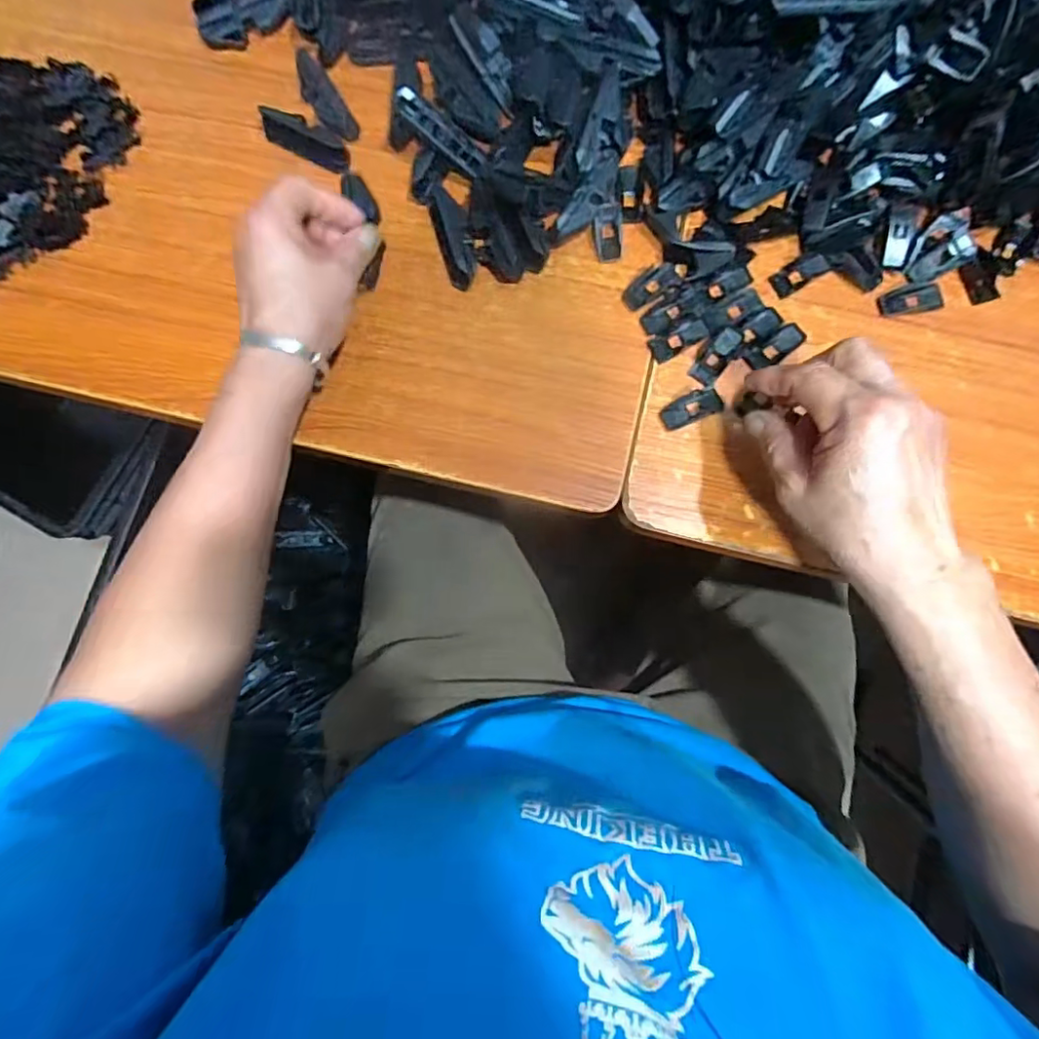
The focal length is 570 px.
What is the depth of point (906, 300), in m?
0.385
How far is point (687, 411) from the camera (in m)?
0.376
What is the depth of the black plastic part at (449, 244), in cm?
39.7
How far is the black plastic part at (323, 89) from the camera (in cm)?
41.6
